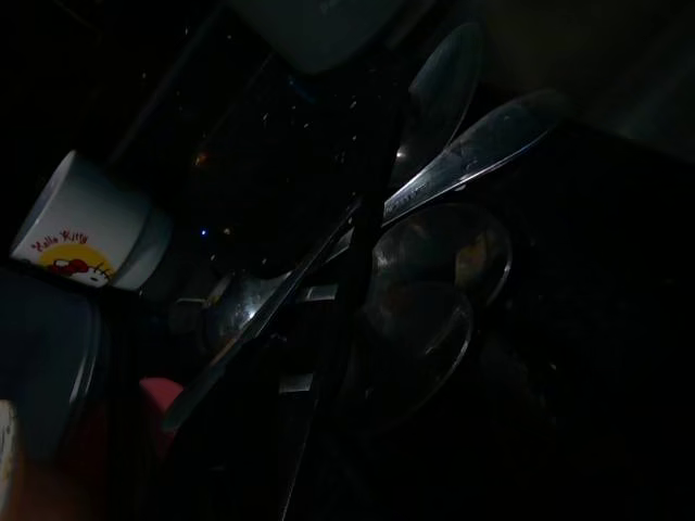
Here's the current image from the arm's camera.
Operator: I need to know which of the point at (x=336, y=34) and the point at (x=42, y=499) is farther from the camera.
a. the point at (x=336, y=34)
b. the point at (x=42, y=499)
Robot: a
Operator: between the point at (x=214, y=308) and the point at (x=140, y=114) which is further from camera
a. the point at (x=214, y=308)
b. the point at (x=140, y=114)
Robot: b
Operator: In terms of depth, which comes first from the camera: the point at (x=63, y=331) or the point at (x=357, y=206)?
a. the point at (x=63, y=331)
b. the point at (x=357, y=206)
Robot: b
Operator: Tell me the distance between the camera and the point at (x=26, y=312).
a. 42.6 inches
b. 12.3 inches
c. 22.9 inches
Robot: b
